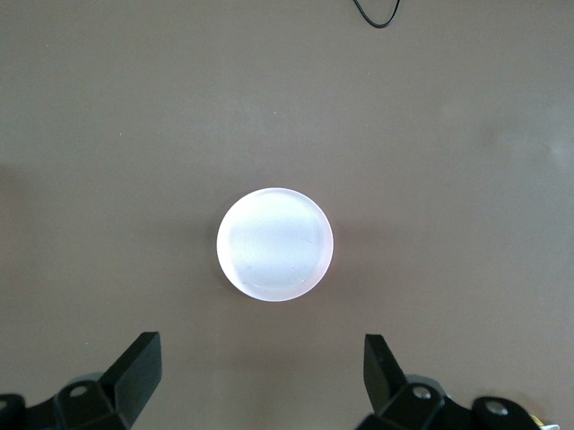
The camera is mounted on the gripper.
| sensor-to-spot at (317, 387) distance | 60.1 cm |
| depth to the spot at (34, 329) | 56.1 cm |
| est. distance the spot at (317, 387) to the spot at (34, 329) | 48.0 cm |
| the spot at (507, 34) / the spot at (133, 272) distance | 71.1 cm |
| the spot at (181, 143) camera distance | 54.0 cm |
